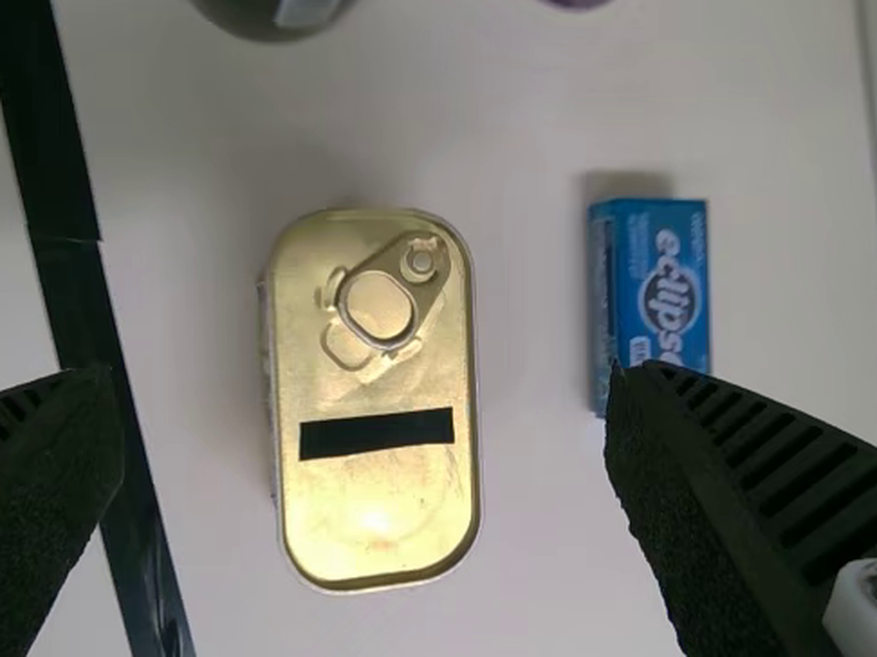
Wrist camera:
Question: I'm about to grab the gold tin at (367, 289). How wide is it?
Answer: 54 mm.

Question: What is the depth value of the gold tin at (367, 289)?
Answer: 182 mm.

